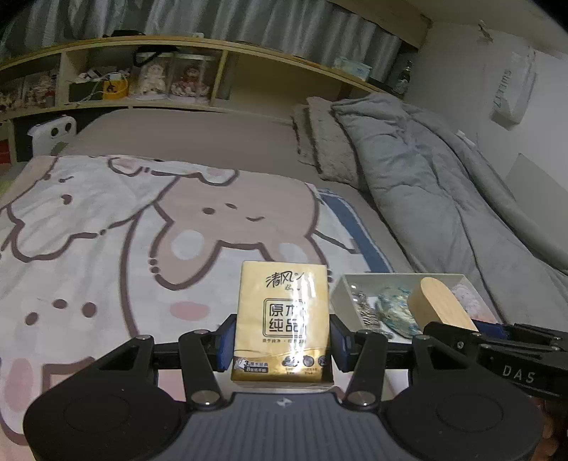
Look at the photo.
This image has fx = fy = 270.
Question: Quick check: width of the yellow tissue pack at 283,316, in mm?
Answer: About 48mm, judging by the image.

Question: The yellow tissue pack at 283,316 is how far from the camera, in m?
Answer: Close to 0.136m.

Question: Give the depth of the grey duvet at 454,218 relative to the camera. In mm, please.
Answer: That's 551mm.

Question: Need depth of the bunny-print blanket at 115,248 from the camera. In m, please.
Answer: I'd say 0.323m.

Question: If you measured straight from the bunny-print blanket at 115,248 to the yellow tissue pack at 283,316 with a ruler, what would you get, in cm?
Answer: I get 30.7cm.

